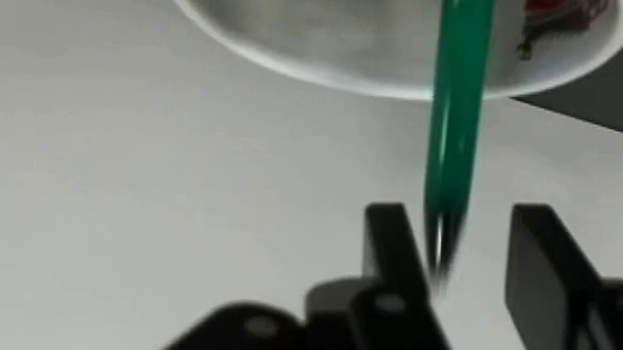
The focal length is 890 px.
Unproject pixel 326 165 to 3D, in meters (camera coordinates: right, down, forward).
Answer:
(0.009, -0.006, 0.534)

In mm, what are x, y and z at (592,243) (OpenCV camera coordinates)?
(182, 44, 583)

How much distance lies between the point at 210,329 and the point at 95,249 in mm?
399

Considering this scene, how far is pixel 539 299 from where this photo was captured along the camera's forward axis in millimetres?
149

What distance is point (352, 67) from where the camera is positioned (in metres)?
0.200

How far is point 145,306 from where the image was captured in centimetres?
51.2

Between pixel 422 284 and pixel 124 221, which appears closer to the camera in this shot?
pixel 422 284

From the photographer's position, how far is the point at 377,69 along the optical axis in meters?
0.201

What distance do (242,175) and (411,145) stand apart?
0.106 metres

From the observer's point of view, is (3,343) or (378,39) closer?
(378,39)

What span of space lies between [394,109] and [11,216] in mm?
232

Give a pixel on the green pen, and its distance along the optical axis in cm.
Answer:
[466,30], 15.9 cm

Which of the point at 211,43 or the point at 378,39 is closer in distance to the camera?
the point at 378,39

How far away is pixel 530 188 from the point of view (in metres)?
0.565

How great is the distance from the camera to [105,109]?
502 mm

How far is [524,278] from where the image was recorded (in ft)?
0.522

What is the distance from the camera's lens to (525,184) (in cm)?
56.4

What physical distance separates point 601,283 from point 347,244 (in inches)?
15.97
